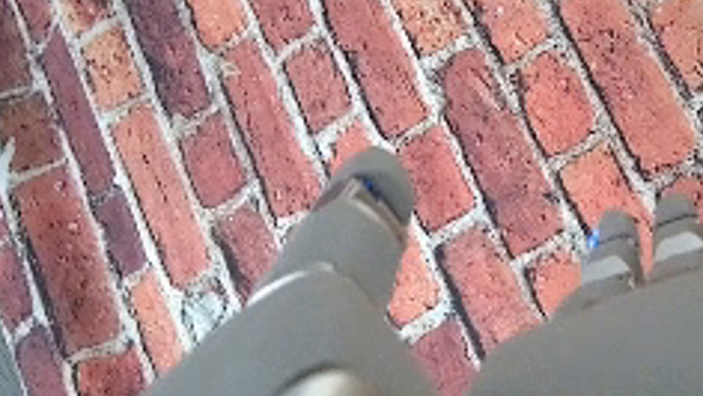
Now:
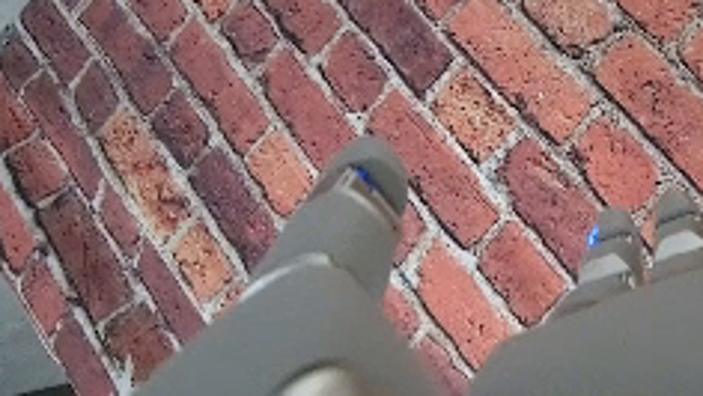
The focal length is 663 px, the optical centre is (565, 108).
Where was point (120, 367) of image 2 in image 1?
[0, 148]
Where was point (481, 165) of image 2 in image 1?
[422, 59]
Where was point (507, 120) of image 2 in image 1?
[460, 24]
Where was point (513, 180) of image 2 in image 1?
[450, 85]
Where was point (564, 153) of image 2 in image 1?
[507, 74]
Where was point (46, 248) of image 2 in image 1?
out of view
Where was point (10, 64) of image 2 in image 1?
out of view
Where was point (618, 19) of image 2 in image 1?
out of view
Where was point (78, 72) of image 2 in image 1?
out of view
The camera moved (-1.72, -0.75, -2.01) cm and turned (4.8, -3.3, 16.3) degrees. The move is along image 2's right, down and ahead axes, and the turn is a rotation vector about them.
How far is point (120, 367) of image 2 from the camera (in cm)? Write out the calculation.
In image 1: (0, 148)
Lens distortion: small, but non-square pixels can throw off triangulation
Depth ≈ 77.7 cm
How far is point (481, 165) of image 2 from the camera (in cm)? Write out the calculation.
In image 1: (422, 59)
Lens distortion: small
Without the rotation = (422, 59) rotated by (-4.8, 3.3, -16.3) degrees = (461, 150)
Disparity in x = 461 - 481 = -20 px
Pixels from centre = 461 - 565 = -104 px
Depth = (focal length * move right - pixels from centre * move ahead) / disparity = (663 * (-1.72) - (-104) * (-2.01)) / (-20) = (-1140.36 - 209.04) / (-20) = -1349.4 / (-20) = 67.5 cm
